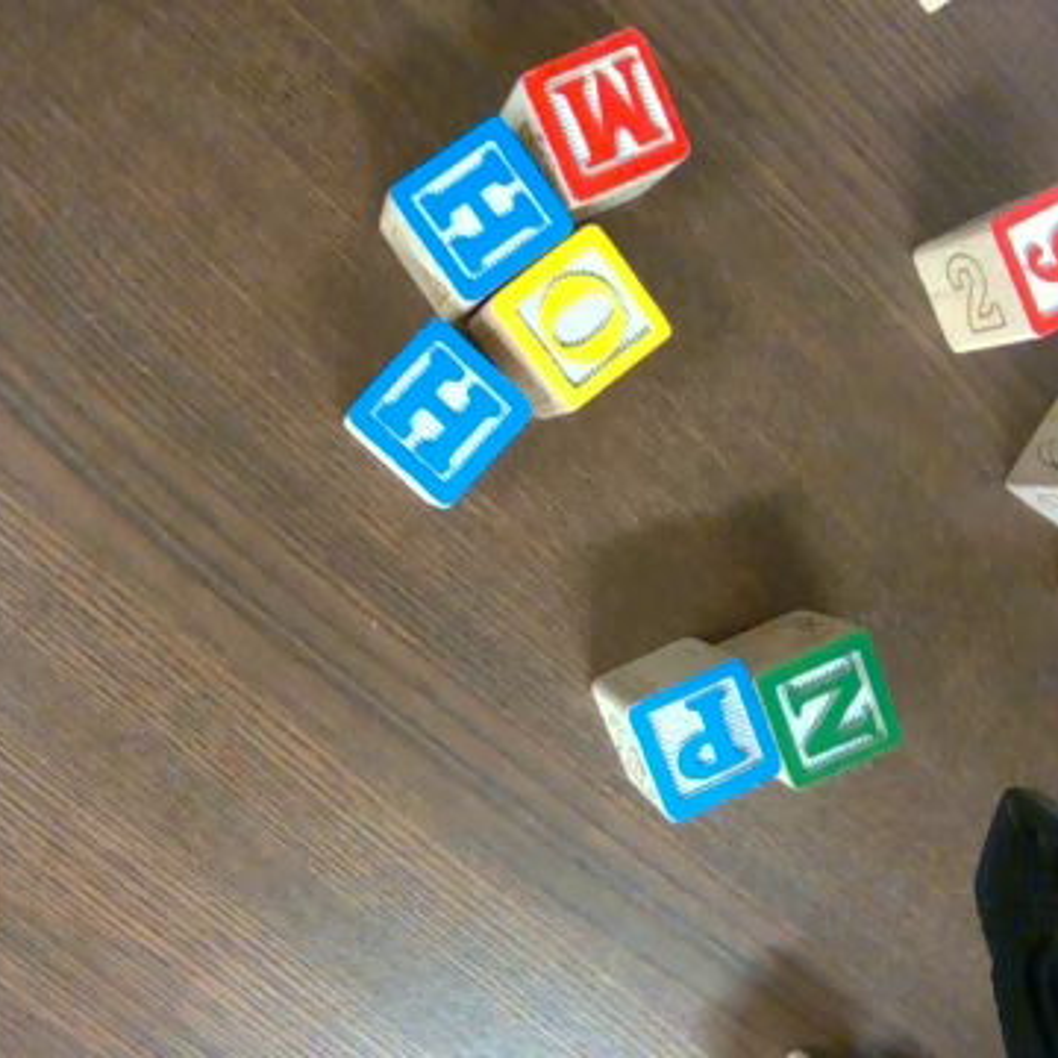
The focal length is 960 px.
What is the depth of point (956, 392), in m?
0.253
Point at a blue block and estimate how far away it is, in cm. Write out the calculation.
Pixel: (700, 724)
Edge pixels: (685, 683), (728, 799)
Span in pixels = sqrt((728 - 685)^2 + (799 - 683)^2) = 124 px
Physical span ≈ 2.9 cm
Depth = focal length * physical span / span in pixels = 960 * 2.9 / 124 = 22.5 cm
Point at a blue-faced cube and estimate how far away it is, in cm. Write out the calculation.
Pixel: (439, 415)
Edge pixels: (391, 469), (487, 362)
Span in pixels = sqrt((487 - 391)^2 + (469 - 362)^2) = 144 px
Physical span ≈ 3.1 cm
Depth = focal length * physical span / span in pixels = 960 * 3.1 / 144 = 20.7 cm
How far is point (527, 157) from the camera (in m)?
0.204
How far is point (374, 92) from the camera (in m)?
0.229
